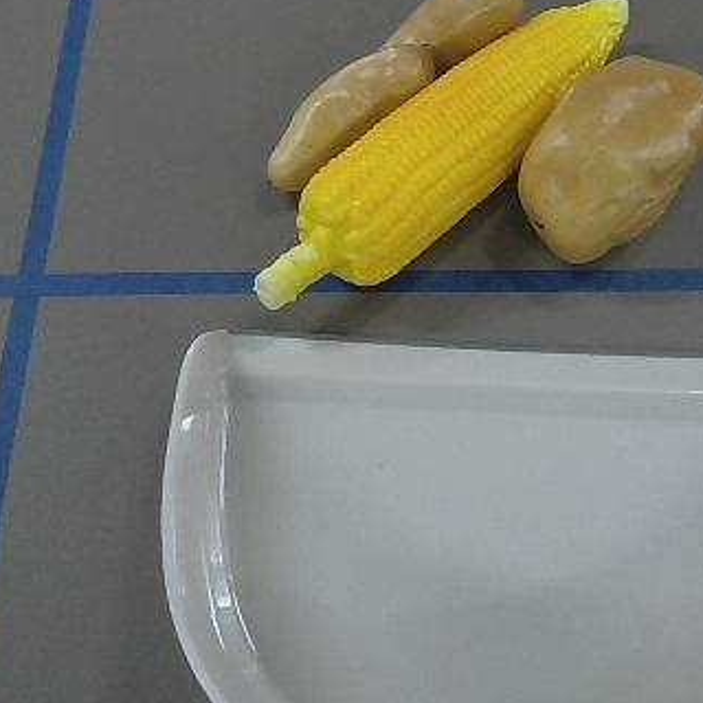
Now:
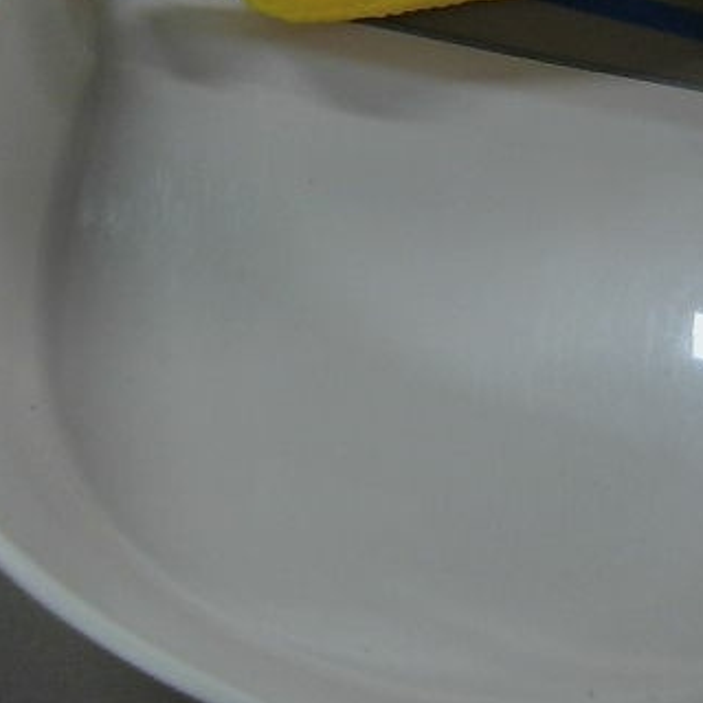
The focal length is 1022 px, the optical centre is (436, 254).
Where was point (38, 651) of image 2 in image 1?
out of view
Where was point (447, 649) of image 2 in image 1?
out of view
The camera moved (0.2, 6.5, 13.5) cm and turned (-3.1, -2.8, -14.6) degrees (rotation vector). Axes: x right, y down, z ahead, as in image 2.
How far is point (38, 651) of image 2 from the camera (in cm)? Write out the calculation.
Same point in image 1: out of view, so can't triangulate
Depth by eye ≈ 19.1 cm
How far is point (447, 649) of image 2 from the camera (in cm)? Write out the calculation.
Same point in image 1: out of view, so can't triangulate
Depth by eye ≈ 19.8 cm
